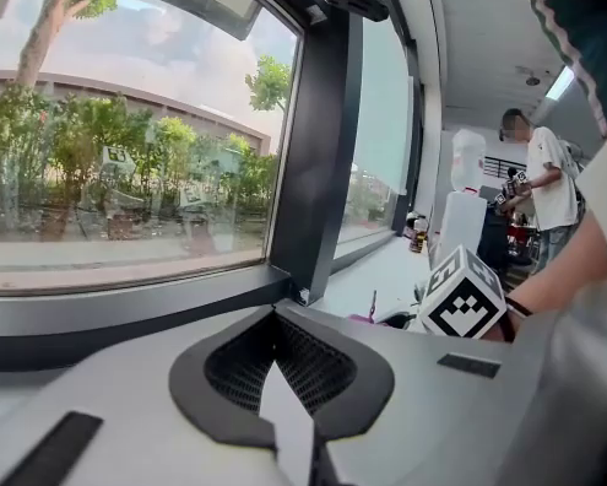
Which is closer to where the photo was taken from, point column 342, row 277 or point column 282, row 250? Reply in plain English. Of point column 342, row 277 and point column 282, row 250, nearest the camera position is point column 282, row 250.
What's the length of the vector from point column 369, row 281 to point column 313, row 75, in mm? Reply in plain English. The segment joining point column 369, row 281 and point column 313, row 75 has a length of 563 millimeters.
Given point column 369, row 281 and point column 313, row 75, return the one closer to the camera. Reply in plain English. Looking at point column 369, row 281 and point column 313, row 75, the camera sits closer to point column 313, row 75.
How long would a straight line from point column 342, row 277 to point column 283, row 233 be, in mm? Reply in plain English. The distance of point column 342, row 277 from point column 283, row 233 is about 273 millimeters.
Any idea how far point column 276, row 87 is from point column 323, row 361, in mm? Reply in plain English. The Euclidean distance from point column 276, row 87 to point column 323, row 361 measures 432 millimeters.
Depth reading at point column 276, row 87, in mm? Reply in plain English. Point column 276, row 87 has a depth from the camera of 297 millimeters.
